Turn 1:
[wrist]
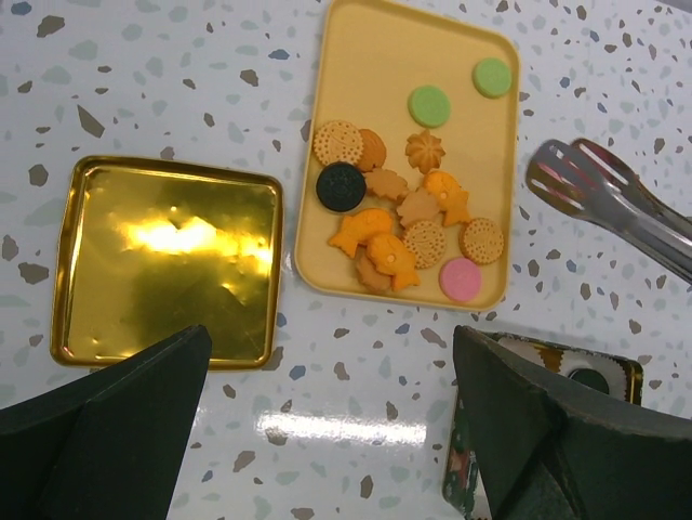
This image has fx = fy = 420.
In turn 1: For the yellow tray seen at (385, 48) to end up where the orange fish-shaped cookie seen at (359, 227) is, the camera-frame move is 1in left, 8in down and 2in back.
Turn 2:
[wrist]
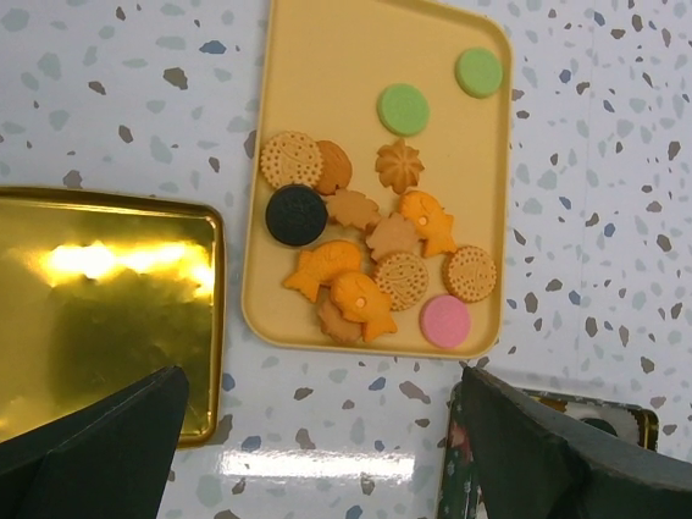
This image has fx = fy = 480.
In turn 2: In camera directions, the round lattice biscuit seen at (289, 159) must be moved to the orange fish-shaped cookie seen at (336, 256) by 1in right, 3in down and 0in forward.
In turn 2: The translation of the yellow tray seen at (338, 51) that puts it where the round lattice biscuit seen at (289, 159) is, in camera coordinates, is 1in left, 4in down and 1in back.
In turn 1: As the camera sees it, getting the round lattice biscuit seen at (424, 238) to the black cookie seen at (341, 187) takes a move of 3in left, 2in up and 1in back.
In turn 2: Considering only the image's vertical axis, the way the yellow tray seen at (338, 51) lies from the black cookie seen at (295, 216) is up.
